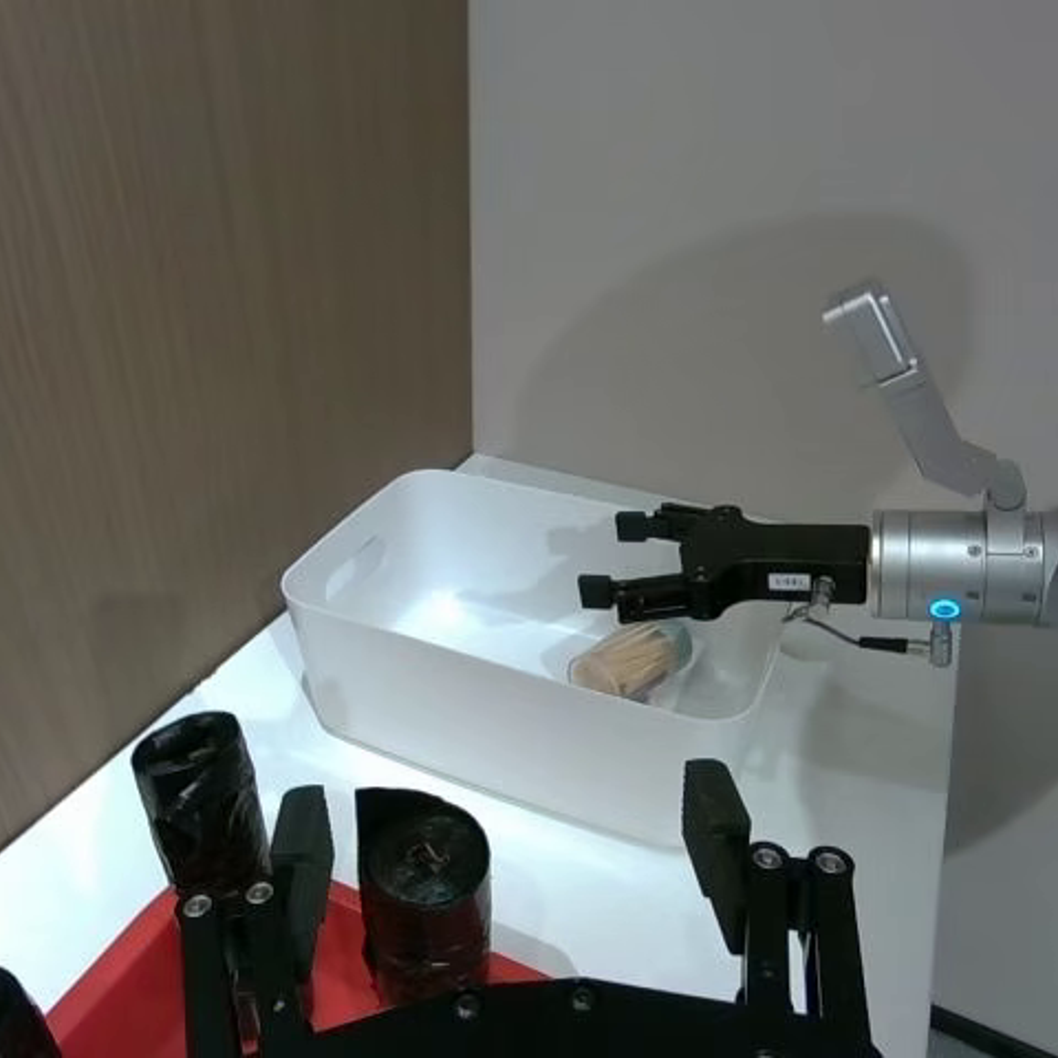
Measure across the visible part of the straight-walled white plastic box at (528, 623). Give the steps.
Actual size ≈ 21.7 cm
Edge pixels: (472, 784), (573, 497)
Apparent size = sqrt((573 - 472)^2 + (784 - 497)^2) = 304 px
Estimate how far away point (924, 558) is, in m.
0.422
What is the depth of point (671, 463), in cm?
85.3
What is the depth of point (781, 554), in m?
0.457
